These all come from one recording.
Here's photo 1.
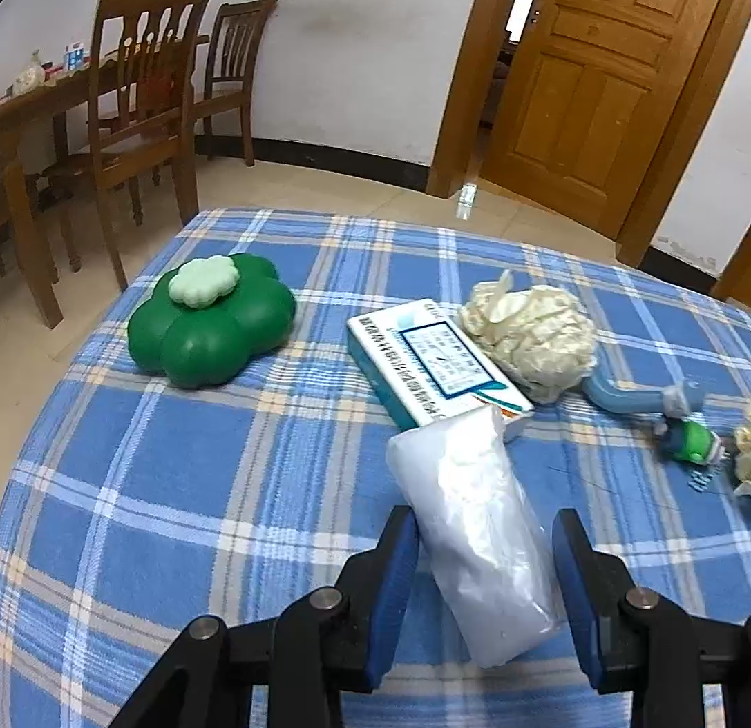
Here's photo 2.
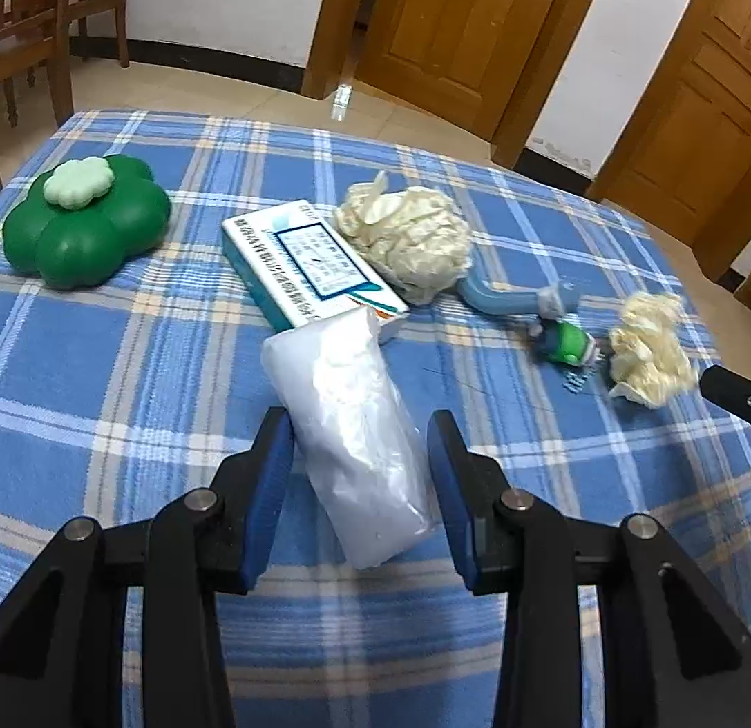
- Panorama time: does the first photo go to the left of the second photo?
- Yes.
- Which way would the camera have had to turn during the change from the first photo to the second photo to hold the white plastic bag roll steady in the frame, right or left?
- Left.
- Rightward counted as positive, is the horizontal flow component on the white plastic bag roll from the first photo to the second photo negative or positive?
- Negative.
